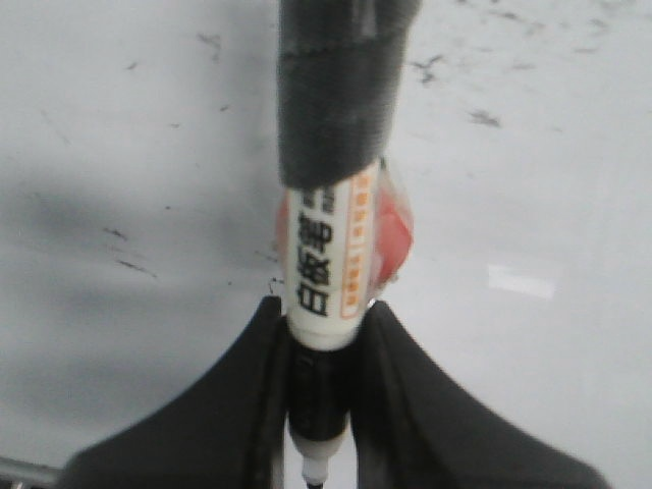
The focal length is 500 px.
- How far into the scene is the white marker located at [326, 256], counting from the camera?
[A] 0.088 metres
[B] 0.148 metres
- A
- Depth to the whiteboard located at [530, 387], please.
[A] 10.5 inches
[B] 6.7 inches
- B
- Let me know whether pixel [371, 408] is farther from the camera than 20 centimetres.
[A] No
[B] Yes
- A
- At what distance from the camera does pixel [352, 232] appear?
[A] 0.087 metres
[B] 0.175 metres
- A
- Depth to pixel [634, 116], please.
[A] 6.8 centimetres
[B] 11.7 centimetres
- B
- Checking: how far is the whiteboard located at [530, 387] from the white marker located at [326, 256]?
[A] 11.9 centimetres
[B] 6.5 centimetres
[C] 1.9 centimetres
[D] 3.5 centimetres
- A
